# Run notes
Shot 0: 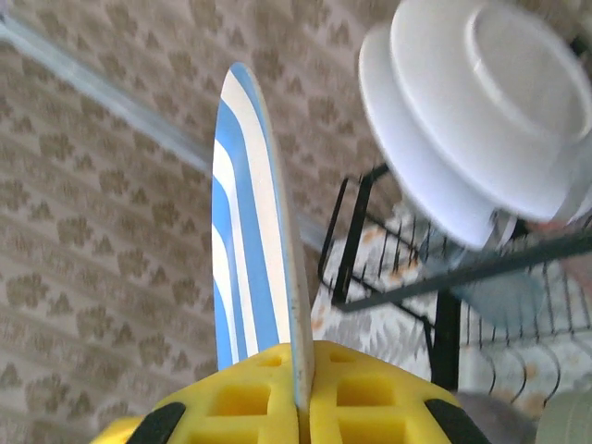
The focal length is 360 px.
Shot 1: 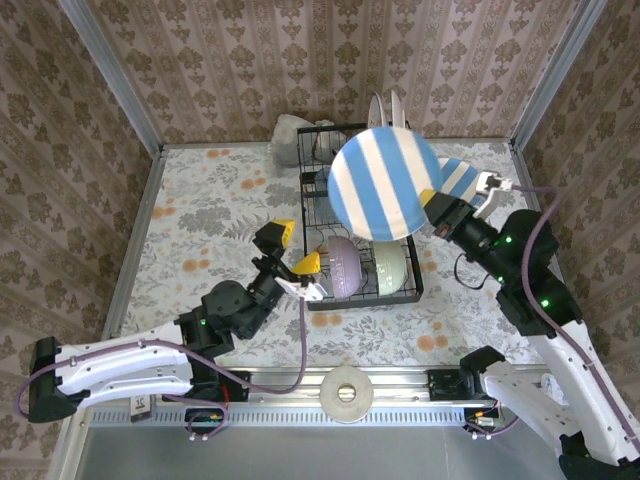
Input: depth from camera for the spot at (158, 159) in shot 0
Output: 90.1 centimetres or so.
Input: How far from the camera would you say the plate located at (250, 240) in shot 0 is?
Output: The plate located at (250, 240) in shot 0 sits about 16.8 centimetres away.
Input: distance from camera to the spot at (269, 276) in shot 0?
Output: Its depth is about 15.0 centimetres.
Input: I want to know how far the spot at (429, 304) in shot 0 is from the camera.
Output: Maybe 60.8 centimetres.
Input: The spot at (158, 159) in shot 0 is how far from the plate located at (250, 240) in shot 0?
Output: Somewhere around 82.0 centimetres.
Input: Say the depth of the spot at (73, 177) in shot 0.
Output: 78.6 centimetres or so.
